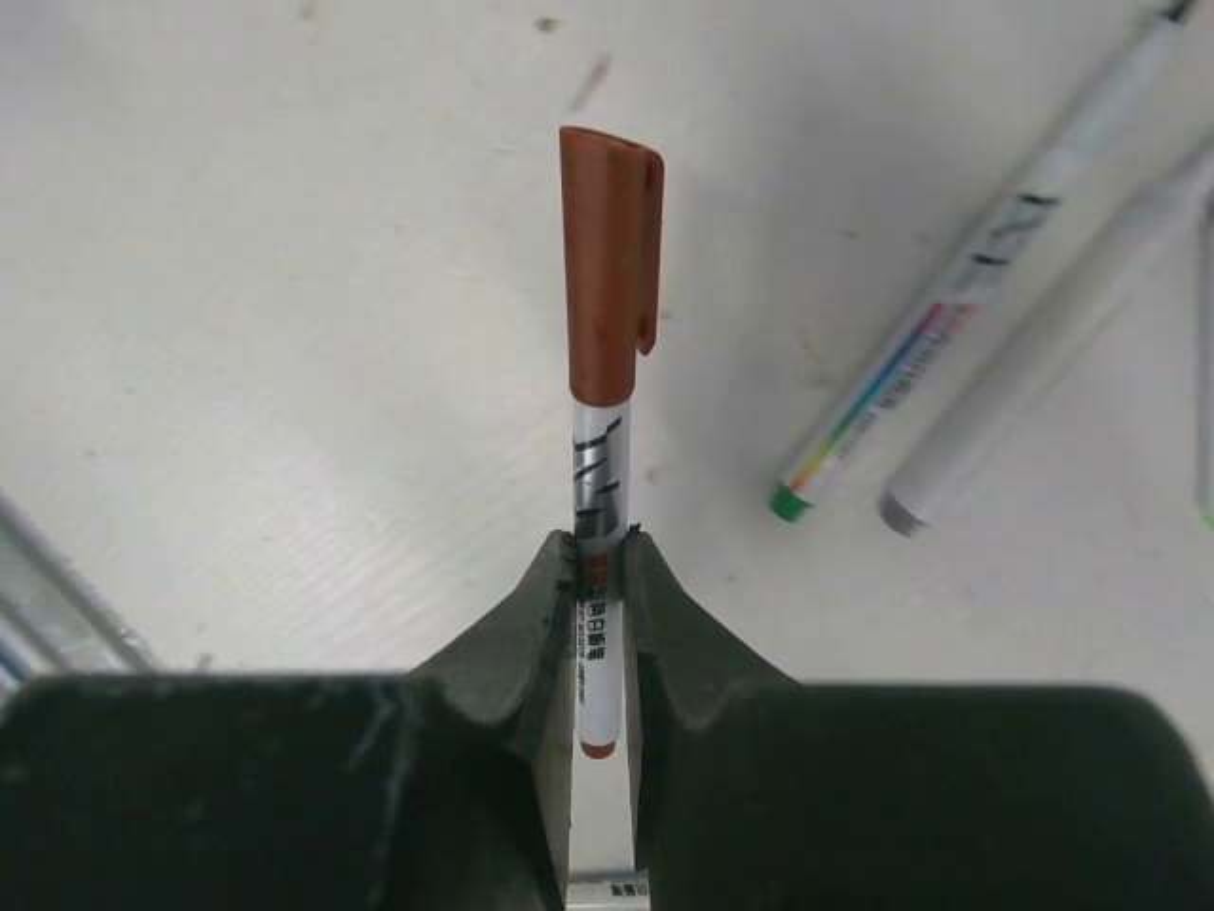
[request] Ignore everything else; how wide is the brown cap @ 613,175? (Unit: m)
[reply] 0.015 meters.
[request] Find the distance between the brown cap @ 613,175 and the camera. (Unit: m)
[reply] 0.100 meters.
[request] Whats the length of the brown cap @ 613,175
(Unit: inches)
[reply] 1.6 inches.
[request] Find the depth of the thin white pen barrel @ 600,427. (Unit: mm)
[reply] 123 millimeters.
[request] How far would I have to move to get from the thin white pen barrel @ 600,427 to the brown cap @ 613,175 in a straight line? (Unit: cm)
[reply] 4.1 centimeters.
